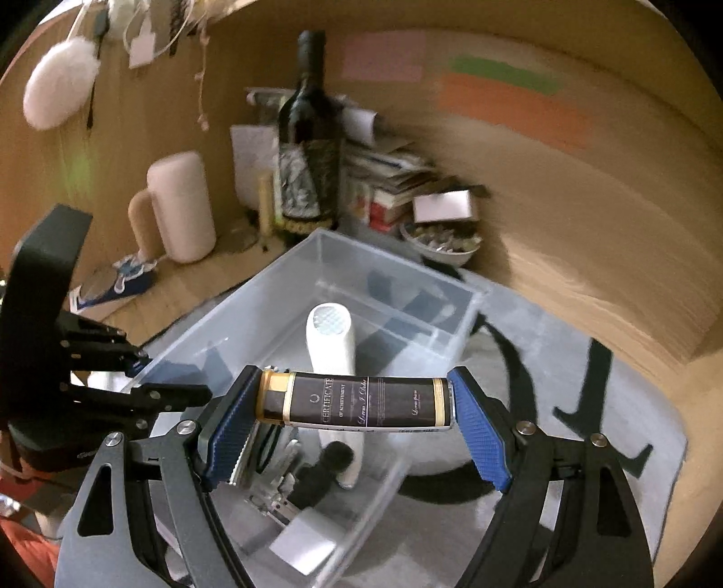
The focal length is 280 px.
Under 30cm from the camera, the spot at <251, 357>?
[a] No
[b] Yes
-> b
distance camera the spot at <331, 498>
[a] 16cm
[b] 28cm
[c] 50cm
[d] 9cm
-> a
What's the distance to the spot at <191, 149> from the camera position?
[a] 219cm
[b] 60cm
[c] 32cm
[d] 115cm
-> c
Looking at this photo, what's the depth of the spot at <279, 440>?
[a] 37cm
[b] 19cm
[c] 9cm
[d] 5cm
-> b
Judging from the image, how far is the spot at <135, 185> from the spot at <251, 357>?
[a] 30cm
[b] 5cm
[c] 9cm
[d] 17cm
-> a
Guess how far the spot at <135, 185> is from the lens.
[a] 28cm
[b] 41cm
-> a
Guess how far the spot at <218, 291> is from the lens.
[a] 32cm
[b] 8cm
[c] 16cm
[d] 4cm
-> a
